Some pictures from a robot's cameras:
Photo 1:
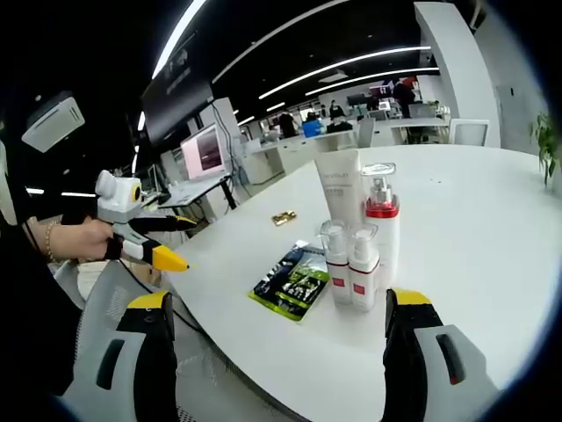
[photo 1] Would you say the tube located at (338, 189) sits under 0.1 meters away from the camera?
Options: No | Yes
No
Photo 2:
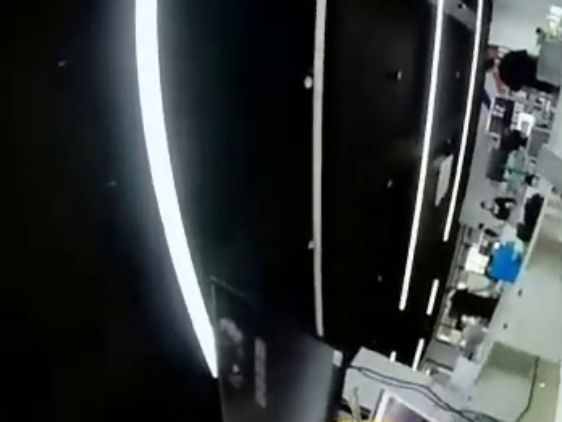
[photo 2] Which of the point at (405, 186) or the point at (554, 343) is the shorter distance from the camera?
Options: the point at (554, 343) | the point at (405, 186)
the point at (554, 343)
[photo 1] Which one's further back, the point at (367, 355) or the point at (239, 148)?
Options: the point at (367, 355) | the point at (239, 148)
the point at (239, 148)
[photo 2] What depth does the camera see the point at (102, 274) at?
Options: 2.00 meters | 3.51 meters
2.00 meters
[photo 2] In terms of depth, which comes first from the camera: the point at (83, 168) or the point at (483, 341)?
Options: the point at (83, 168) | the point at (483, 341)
the point at (83, 168)
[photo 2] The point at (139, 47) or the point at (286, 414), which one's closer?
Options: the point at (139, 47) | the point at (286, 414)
the point at (286, 414)
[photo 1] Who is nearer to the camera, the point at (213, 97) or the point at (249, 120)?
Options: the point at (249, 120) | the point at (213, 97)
the point at (213, 97)
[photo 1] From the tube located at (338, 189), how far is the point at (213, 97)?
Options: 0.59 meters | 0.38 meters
0.59 meters
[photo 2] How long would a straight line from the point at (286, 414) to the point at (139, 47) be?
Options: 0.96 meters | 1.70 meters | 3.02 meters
1.70 meters
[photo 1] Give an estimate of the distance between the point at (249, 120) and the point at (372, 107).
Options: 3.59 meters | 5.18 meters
3.59 meters
